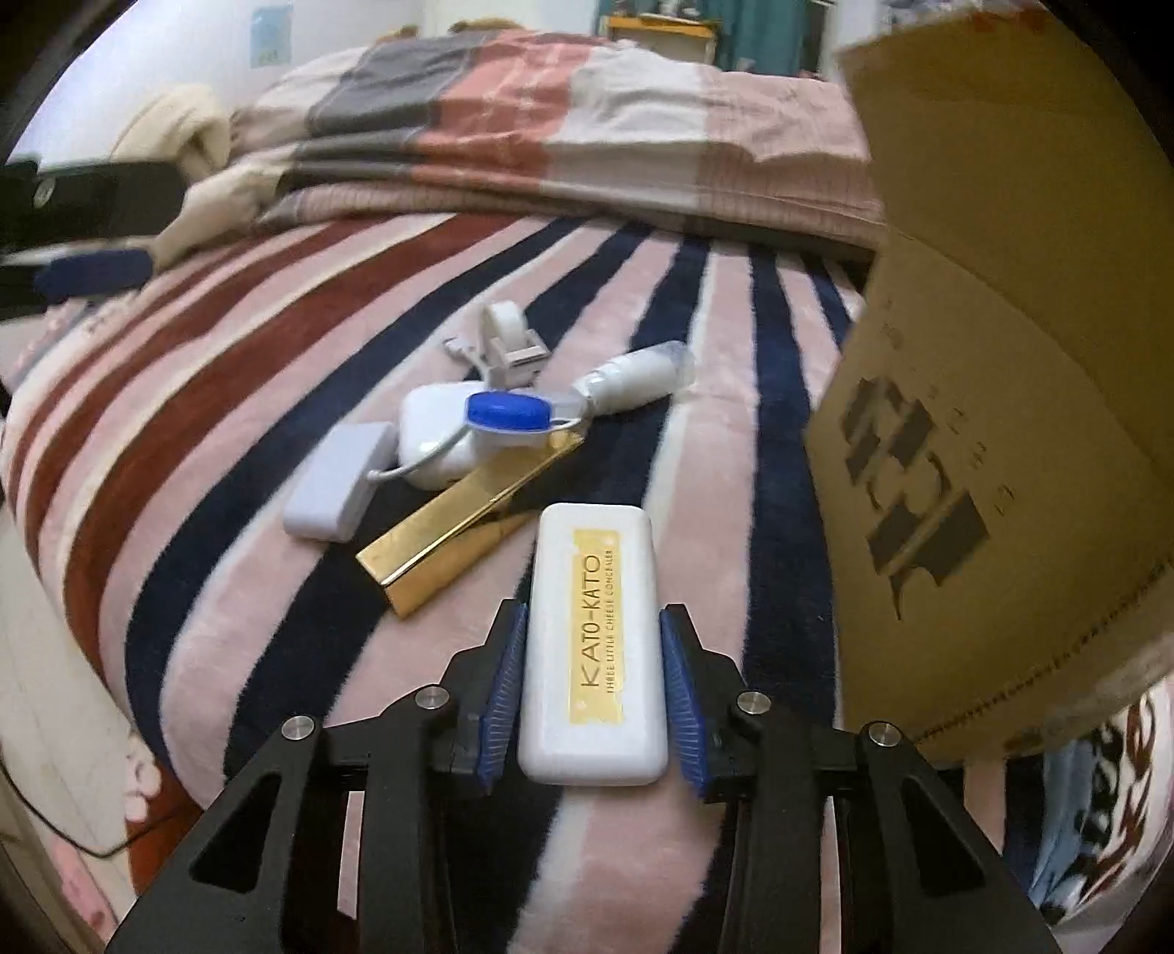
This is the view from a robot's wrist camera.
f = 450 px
Order the small white bottle @ column 593, row 687 and the striped blanket @ column 242, row 343 by distance to the camera: which is closest?

The small white bottle

Teleop here, how wide is the small white bottle @ column 593, row 687 so I can set the jaws?

Approximately 3.2 cm

The striped blanket @ column 242, row 343 and the small white bottle @ column 593, row 687: distance?

Approximately 29.7 cm

